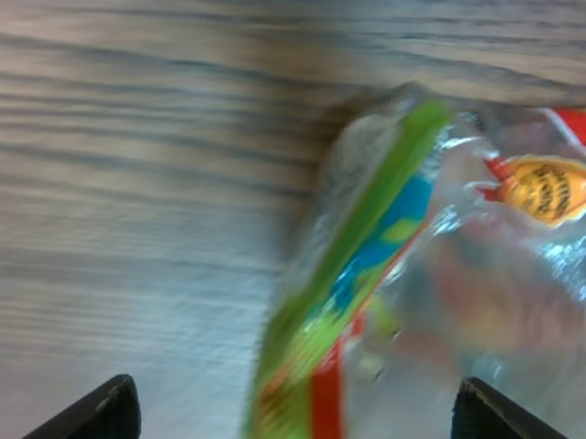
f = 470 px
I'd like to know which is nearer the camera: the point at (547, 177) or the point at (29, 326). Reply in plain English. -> Pretty sure it's the point at (547, 177).
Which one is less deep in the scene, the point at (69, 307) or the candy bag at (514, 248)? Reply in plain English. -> The candy bag at (514, 248) is the nearer one.
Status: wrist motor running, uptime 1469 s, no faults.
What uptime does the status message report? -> 1469 s
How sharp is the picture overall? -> Mostly blurry
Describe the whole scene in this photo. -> A shiny, colourful plastic packet with green, blue and red markings lies on a brown-grey wood-grain surface. The tips of two dark gripper fingers show at the bottom edge. Most of the view is out of focus.
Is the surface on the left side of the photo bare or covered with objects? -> The surface on the left is bare.
